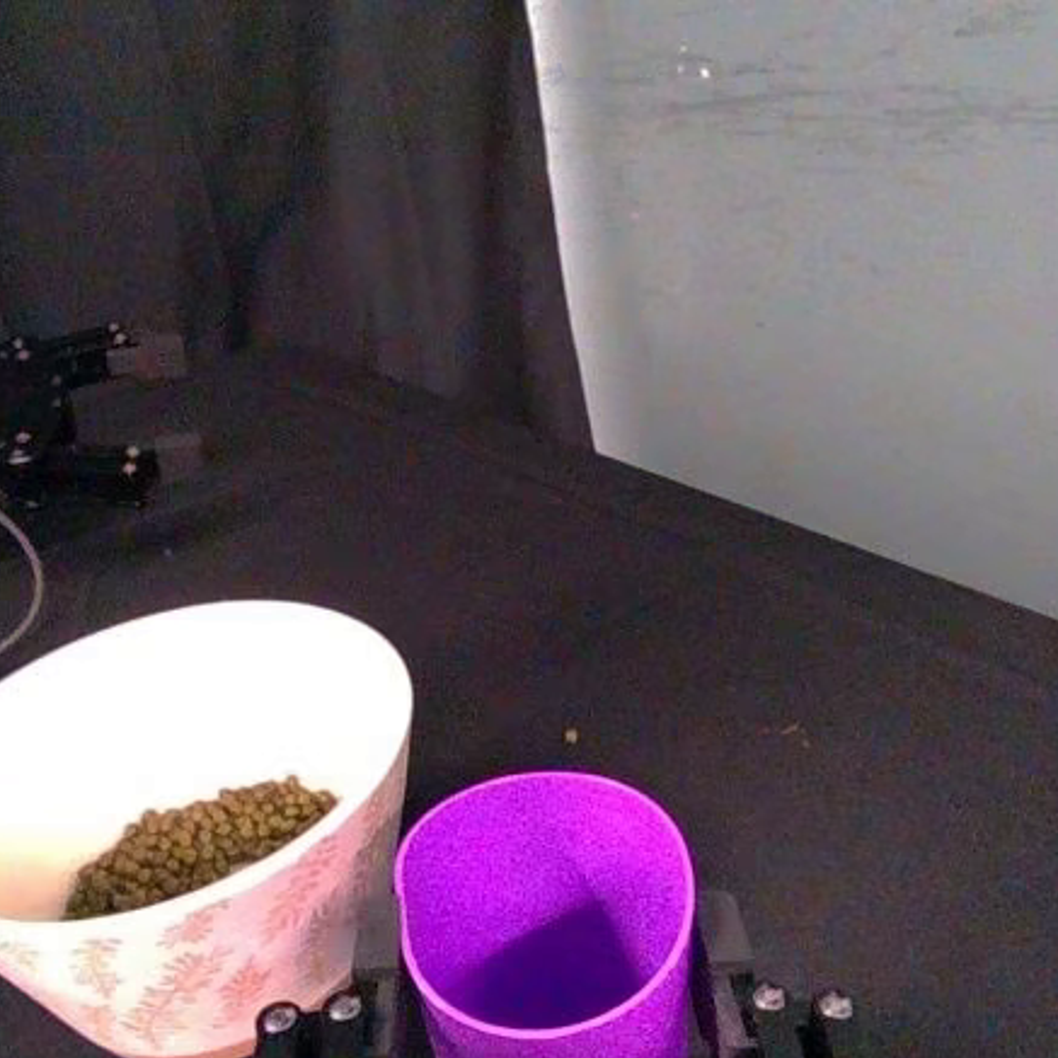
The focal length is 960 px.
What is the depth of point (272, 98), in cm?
82.7
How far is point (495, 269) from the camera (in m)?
0.89
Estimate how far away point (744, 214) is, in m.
0.77
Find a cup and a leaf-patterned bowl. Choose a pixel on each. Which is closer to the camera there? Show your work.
Cup: at (545, 882), depth ≈ 17.5 cm
Leaf-patterned bowl: at (185, 703), depth ≈ 31.0 cm
Depths: 17.5 < 31.0
Answer: cup
